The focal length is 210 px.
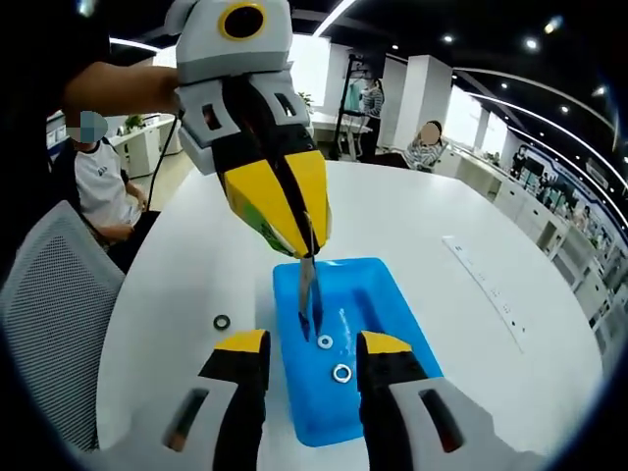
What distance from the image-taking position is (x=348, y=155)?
87.95 inches

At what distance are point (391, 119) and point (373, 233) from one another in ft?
14.660

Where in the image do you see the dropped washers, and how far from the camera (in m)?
(325,341), 0.194 m

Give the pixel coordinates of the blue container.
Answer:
(368,294)

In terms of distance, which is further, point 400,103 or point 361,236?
point 400,103

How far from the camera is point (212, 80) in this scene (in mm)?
91

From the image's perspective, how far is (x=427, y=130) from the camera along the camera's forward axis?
174.7cm

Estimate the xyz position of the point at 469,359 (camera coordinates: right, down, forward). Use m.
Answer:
(0.193, 0.151, 0.173)

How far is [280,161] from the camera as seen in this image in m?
0.094

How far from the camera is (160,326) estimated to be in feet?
0.561

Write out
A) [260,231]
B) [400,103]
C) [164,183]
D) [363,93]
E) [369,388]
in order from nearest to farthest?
[369,388], [260,231], [363,93], [164,183], [400,103]

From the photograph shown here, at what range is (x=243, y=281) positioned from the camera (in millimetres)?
246

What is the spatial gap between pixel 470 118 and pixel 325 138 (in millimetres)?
4235

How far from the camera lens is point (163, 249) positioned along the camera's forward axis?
0.864ft

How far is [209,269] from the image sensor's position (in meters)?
0.251

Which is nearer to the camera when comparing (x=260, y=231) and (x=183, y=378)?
(x=260, y=231)

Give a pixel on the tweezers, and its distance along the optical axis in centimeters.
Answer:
(306, 294), 11.1 centimeters

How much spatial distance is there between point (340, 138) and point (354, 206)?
2.003m

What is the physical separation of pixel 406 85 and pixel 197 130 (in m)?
4.668

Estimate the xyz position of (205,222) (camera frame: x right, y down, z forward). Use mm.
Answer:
(-197, -31, 334)
